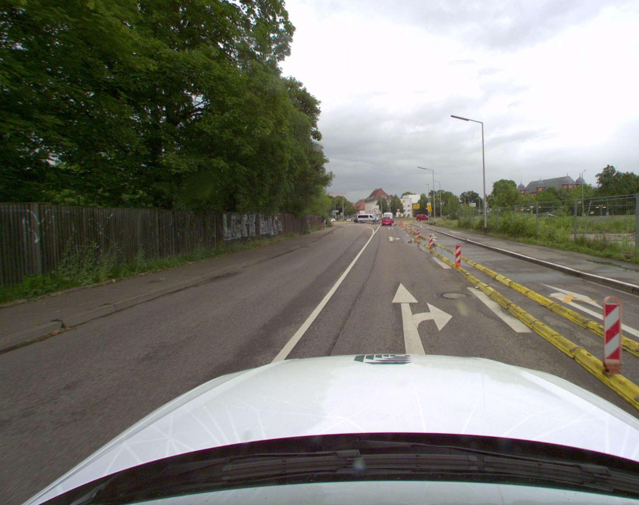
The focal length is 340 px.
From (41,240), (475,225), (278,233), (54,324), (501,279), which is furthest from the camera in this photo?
(475,225)

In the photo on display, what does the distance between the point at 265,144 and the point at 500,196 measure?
1347 inches

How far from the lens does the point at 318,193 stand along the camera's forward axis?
91.6 feet

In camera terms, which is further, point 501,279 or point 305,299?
point 501,279

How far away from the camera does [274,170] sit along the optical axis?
1580 cm

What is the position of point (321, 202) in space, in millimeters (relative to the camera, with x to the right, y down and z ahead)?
(455, -4799, 33224)

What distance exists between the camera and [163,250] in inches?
522

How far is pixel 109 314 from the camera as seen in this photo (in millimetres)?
6510

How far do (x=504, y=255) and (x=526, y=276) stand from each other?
4722 mm

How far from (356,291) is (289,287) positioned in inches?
67.4

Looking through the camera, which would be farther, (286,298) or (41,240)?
(41,240)

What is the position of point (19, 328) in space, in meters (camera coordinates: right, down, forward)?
(-4.03, 0.99, 5.62)

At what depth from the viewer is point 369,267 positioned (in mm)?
10038

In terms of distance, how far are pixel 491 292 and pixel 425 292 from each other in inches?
50.1

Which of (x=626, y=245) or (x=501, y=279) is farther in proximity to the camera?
(x=626, y=245)

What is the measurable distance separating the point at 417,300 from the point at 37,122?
7513 millimetres

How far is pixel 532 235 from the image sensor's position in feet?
51.3

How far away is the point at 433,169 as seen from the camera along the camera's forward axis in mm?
48866

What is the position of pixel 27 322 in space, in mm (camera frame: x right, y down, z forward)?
(-4209, 975, 5990)

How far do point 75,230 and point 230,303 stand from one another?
5.77 metres

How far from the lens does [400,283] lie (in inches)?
290

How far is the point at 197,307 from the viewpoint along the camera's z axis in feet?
21.3

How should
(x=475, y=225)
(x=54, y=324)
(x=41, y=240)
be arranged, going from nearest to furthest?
(x=54, y=324)
(x=41, y=240)
(x=475, y=225)
